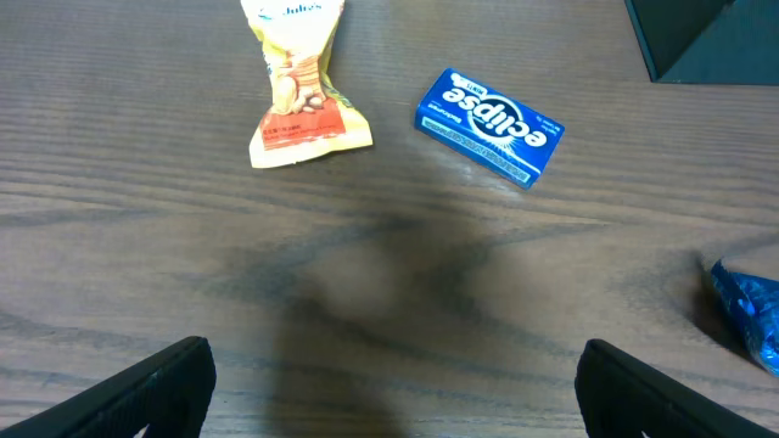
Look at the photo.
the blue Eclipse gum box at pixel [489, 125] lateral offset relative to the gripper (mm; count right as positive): 53
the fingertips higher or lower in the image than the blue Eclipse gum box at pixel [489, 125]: lower
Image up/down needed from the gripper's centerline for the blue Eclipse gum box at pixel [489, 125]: up
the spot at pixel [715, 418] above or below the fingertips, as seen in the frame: below
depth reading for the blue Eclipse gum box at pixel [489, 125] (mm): 215
